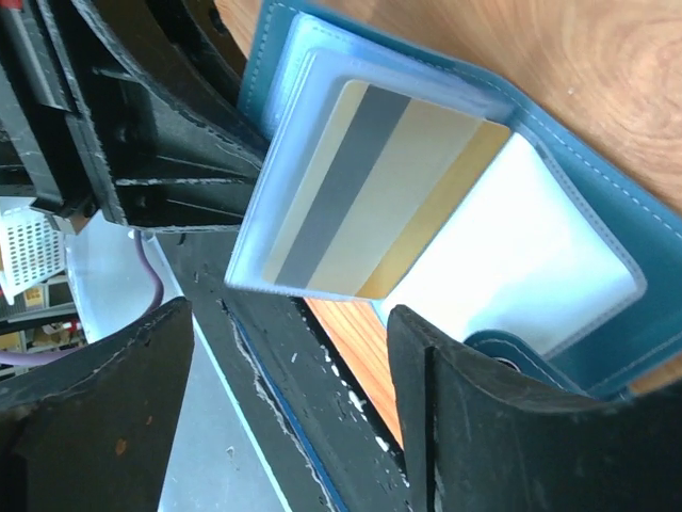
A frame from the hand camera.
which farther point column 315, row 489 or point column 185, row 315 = Point column 315, row 489.
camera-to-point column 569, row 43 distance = 13cm.
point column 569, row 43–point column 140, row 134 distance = 13cm.
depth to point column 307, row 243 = 15cm.
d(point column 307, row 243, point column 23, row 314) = 523cm.
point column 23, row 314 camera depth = 430cm.
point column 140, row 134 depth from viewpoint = 15cm.
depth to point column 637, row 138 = 12cm.
